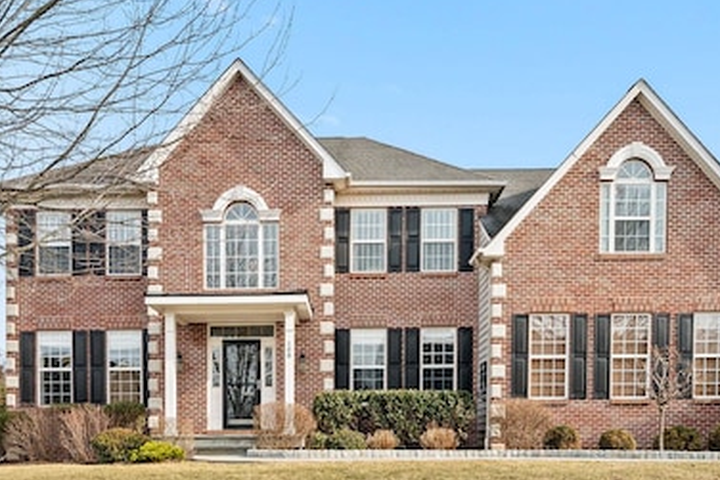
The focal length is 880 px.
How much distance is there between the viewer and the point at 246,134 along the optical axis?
20.9 meters

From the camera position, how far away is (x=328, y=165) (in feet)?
67.7

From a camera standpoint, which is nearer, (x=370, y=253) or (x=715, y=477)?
(x=715, y=477)

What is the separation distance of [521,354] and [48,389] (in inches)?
448

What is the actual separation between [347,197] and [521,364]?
580 centimetres

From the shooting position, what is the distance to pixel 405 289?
21236 millimetres

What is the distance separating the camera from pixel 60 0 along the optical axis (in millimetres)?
7608

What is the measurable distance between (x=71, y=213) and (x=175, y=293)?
11.3m

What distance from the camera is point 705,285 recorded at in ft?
64.6

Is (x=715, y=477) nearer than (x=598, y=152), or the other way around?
(x=715, y=477)

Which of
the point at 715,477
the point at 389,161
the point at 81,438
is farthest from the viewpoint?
the point at 389,161

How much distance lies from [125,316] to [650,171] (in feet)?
42.3

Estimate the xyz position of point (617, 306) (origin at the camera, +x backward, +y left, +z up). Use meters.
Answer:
(-19.70, -5.79, -1.51)

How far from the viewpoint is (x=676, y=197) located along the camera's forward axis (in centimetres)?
1995

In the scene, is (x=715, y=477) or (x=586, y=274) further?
(x=586, y=274)

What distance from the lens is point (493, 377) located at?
19288 mm

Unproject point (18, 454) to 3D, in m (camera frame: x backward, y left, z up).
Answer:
(-20.05, 7.82, -4.91)

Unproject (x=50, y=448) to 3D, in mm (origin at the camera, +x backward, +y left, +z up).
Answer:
(-19549, 6897, -4658)

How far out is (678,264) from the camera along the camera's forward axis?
19.8 m

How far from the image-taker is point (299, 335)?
20820mm

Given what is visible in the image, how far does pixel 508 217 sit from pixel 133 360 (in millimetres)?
9934

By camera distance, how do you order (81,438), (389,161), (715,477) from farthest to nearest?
(389,161), (81,438), (715,477)

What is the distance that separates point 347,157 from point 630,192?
7090mm
